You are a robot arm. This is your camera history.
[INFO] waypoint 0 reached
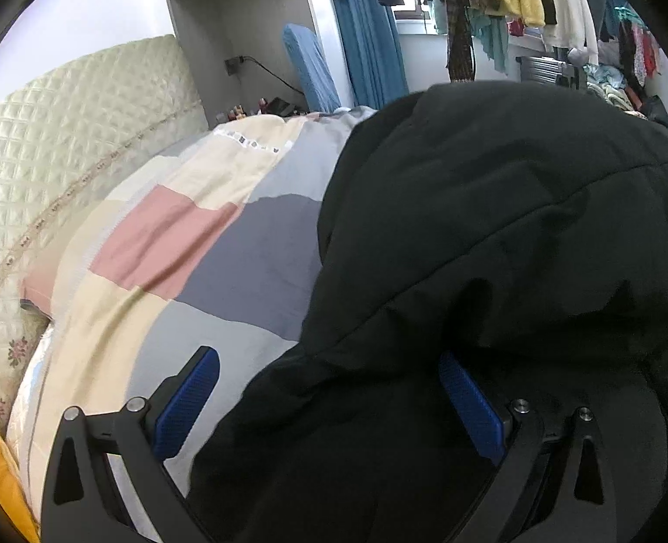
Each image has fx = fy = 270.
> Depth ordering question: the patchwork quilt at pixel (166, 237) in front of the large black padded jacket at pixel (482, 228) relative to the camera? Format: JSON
{"answer": false}
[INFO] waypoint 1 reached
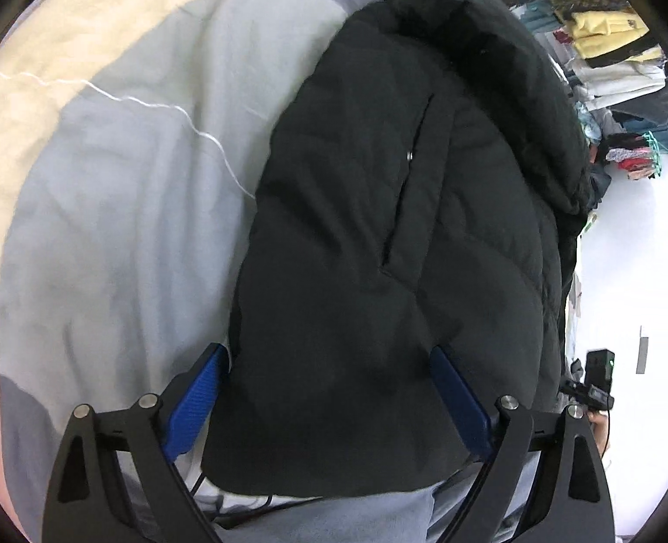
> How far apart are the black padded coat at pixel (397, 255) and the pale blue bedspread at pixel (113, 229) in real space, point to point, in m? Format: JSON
{"answer_m": 0.143}
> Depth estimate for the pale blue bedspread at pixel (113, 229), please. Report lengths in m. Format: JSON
{"answer_m": 0.092}
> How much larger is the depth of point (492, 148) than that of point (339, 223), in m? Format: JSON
{"answer_m": 0.085}
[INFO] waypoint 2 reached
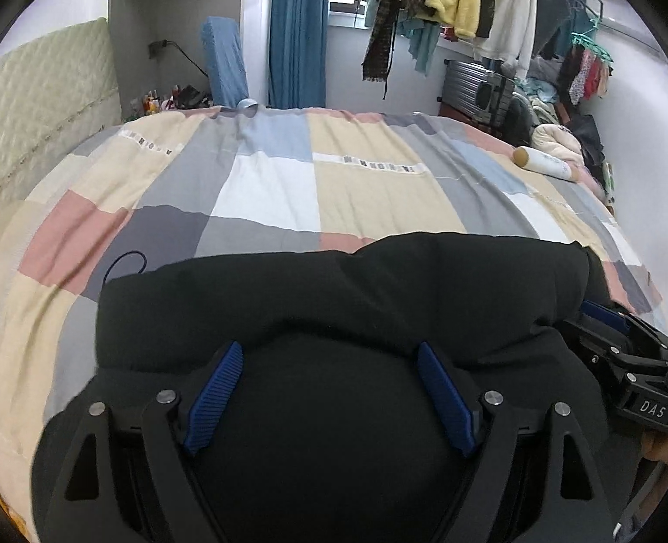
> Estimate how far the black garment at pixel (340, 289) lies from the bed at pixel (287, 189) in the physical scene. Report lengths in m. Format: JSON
{"answer_m": 0.342}
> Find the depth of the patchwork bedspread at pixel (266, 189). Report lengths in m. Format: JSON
{"answer_m": 0.409}
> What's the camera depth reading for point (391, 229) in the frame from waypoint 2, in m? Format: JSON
{"answer_m": 0.380}
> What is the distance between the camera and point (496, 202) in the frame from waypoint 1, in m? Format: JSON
{"answer_m": 0.190}
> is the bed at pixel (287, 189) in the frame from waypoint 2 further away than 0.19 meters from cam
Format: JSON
{"answer": true}
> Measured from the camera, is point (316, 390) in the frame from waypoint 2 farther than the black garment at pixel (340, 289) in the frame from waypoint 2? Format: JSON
{"answer": false}
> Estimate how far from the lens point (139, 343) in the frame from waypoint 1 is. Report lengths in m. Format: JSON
{"answer_m": 0.094}
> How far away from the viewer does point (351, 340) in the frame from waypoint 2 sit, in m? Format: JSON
{"answer_m": 0.111}
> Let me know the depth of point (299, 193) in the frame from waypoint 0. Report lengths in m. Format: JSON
{"answer_m": 0.343}
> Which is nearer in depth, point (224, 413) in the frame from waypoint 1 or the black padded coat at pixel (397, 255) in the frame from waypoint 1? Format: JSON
{"answer": "point (224, 413) in the frame from waypoint 1"}
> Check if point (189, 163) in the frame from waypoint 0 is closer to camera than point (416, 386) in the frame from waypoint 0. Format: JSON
{"answer": false}
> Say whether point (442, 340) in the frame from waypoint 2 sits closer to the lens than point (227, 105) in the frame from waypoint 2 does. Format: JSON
{"answer": true}
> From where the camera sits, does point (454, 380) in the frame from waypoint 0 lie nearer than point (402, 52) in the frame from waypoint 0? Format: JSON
{"answer": true}
